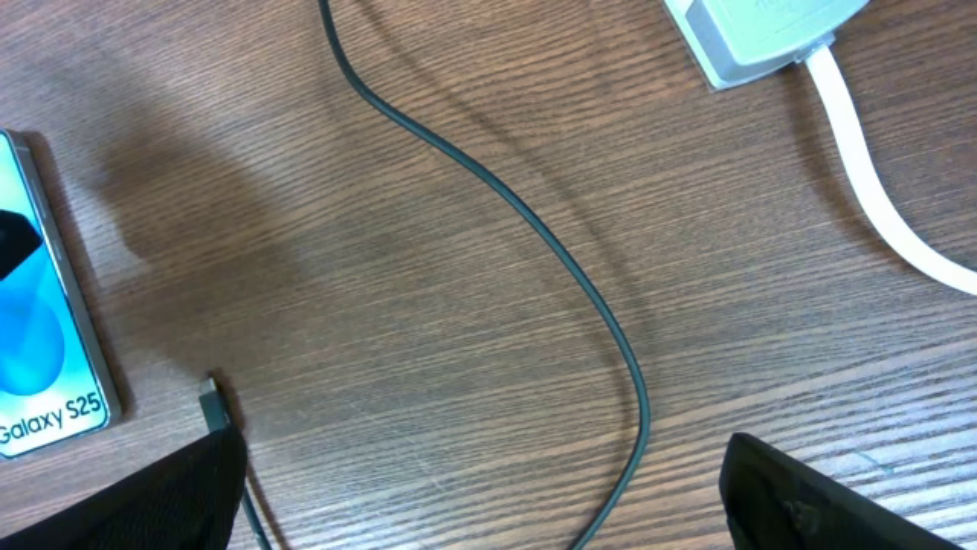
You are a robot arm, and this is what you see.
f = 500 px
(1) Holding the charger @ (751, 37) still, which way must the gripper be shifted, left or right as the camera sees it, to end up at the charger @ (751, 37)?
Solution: Right.
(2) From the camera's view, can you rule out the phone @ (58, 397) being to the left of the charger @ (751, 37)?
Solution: No.
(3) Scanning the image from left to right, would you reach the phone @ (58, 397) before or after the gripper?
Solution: Before.
